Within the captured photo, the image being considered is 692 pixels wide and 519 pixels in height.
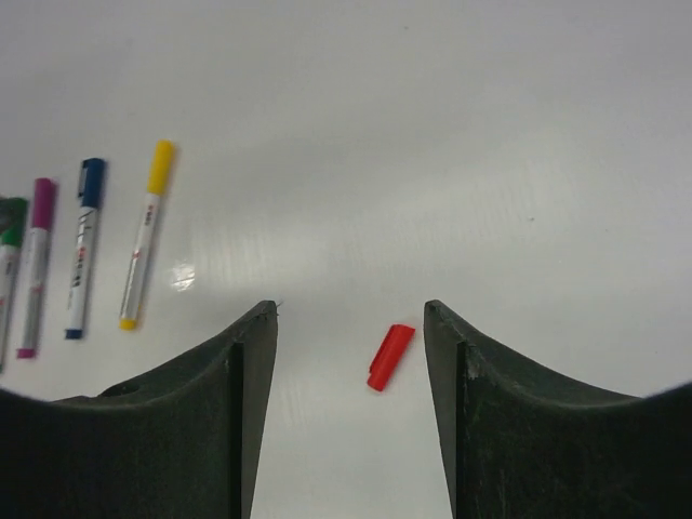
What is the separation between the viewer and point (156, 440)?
5.9cm

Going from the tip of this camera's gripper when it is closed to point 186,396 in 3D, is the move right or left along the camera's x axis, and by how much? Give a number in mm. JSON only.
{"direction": "left", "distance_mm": 27}

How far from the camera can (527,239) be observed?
25.1 centimetres

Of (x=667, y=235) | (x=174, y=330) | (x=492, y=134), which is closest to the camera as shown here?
(x=667, y=235)

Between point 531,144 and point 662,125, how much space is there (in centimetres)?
7.3

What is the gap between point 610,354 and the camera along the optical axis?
0.749 ft

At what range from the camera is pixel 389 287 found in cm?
26.3

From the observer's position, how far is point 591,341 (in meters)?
0.232

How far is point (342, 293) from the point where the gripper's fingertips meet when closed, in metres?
0.120

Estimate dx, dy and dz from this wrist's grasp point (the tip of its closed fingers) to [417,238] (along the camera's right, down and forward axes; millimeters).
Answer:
(42, -33, 116)

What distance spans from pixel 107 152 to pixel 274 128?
144 mm

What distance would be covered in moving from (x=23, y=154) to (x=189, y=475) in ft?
1.336

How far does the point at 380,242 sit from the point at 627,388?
0.522ft

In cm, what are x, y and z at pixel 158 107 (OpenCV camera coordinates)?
(-15.5, -12.6, 33.6)

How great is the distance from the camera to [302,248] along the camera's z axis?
0.925 feet

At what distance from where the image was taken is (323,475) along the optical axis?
9.80 inches

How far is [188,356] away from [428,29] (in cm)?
28.7

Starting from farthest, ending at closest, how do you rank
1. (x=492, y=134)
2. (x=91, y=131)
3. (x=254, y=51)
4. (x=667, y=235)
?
(x=91, y=131) > (x=254, y=51) > (x=492, y=134) > (x=667, y=235)

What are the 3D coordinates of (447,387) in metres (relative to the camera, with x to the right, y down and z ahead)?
(0.025, 0.033, 0.114)

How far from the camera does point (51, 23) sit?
1.271 ft

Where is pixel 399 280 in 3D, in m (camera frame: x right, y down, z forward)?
(0.029, 0.009, 0.263)

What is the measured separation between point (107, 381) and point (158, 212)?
0.125m

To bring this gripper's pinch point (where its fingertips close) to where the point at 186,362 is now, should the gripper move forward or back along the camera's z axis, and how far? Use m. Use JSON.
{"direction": "back", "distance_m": 0.058}

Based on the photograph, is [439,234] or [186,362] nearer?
[186,362]

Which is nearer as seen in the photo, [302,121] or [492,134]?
[492,134]

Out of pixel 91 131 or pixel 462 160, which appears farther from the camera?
pixel 91 131

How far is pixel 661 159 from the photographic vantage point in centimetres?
24.3
